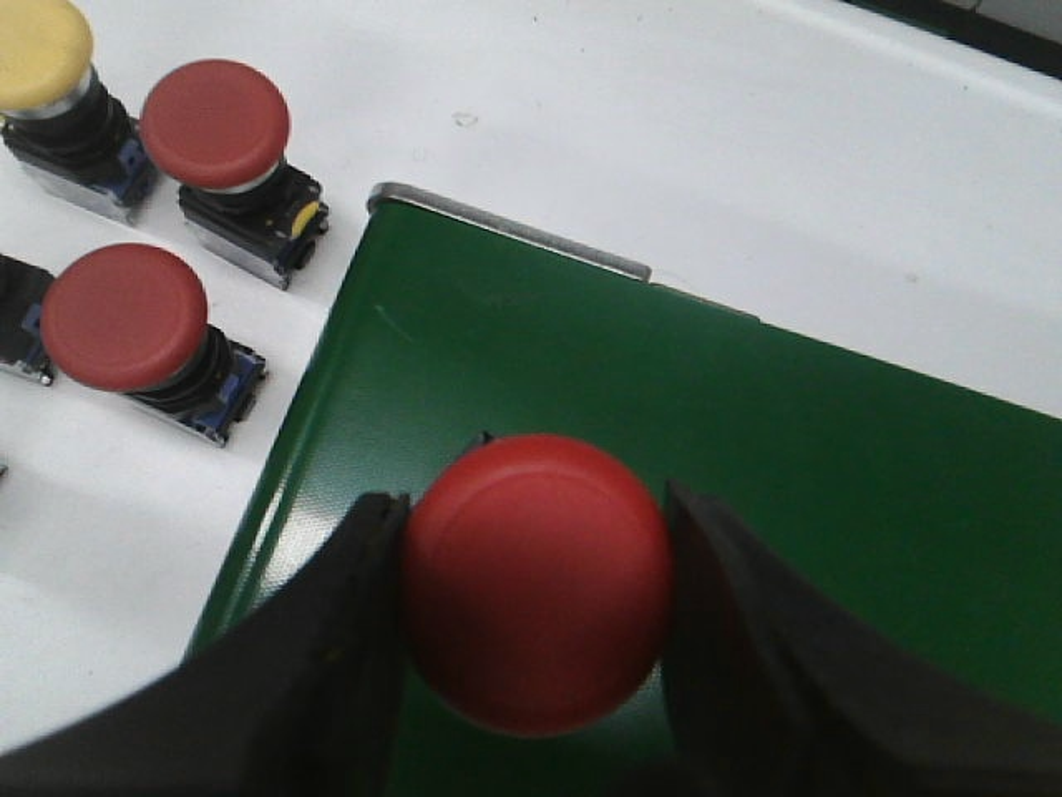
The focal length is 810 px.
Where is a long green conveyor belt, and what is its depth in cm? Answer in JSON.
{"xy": [797, 467], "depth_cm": 21.4}
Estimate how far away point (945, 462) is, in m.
0.22
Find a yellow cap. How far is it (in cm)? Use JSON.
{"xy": [48, 57], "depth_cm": 21.8}
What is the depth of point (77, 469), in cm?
25.9
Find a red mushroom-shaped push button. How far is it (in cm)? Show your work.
Position in the image: (540, 581)
Endpoints: (536, 434), (536, 736)
Size in the image = 736 - 434 = 302 px
True size ≈ 4.0 cm
Depth = focal length * true size / size in the image = 810 * 4.0 / 302 = 10.7 cm
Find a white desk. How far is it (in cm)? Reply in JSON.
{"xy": [697, 150], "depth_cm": 32.2}
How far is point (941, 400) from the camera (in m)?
0.22
